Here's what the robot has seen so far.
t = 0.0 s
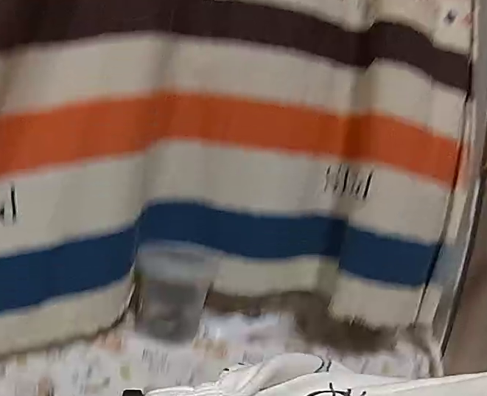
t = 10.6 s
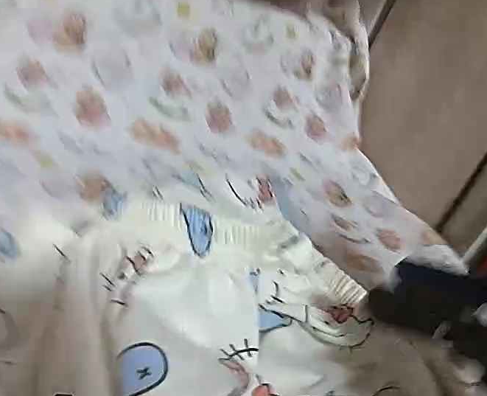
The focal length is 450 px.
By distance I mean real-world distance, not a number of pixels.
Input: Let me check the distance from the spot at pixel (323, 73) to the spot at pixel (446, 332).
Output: 40.7 centimeters
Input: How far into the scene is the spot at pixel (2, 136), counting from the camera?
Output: 31.1 centimeters
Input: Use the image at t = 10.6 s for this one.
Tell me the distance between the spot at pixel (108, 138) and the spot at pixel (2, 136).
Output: 9.0 centimeters
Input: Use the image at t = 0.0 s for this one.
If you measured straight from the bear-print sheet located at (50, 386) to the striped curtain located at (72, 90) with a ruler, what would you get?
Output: 33.2 centimeters
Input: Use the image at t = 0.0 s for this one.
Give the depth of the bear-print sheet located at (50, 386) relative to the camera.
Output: 45.2 centimeters
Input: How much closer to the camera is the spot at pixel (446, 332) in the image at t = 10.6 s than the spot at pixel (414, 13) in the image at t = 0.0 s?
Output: 35.7 centimeters
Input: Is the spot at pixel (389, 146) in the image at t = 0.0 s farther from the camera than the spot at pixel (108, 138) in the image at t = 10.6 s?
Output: yes
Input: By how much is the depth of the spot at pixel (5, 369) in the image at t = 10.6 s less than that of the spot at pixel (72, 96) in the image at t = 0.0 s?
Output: 26.9 centimeters
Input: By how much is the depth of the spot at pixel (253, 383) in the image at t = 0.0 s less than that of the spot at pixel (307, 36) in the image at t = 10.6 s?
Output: 38.3 centimeters
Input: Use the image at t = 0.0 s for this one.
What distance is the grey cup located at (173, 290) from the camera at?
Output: 51.7 centimeters
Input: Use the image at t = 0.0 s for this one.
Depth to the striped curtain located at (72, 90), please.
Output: 43.2 centimeters
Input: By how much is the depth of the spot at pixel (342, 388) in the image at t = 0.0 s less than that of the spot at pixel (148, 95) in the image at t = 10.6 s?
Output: 27.3 centimeters
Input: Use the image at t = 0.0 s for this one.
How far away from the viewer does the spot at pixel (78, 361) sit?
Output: 47.5 centimeters
